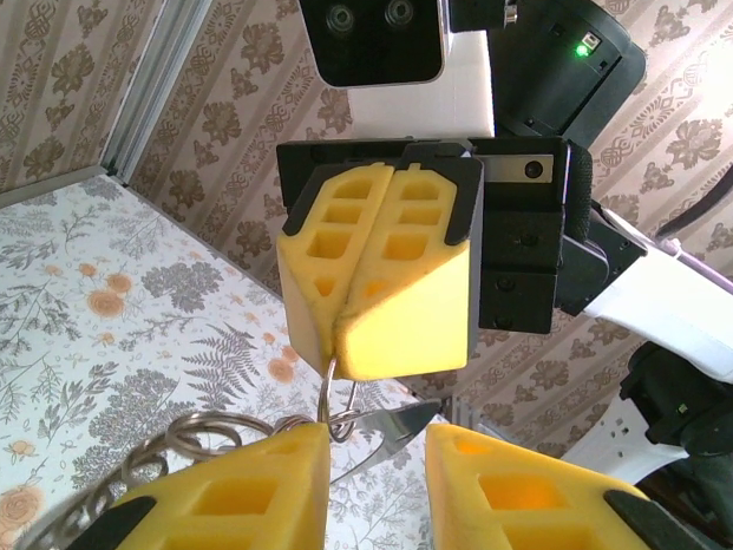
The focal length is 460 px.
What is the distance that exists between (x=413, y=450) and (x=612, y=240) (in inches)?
21.02

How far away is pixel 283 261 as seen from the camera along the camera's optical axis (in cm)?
11.7

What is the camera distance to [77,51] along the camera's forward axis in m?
0.555

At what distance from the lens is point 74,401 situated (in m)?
0.449

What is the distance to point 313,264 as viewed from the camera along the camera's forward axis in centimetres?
11.1

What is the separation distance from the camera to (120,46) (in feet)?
2.027

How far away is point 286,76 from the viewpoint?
68.0 cm

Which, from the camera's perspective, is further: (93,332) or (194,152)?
(194,152)

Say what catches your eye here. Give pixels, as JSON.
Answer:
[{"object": "keyring", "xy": [203, 434]}]

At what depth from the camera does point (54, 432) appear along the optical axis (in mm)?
419

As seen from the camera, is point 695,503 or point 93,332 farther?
point 695,503

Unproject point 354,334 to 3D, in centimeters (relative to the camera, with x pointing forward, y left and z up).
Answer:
(9.6, 0.2, -1.2)

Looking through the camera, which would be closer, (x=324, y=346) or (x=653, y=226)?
(x=324, y=346)

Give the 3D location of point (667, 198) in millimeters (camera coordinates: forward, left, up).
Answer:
(659, -438, 111)

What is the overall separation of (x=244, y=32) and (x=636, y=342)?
78.7cm

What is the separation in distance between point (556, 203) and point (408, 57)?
6.9cm

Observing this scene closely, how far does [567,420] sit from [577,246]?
2.416ft

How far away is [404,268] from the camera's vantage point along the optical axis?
105mm
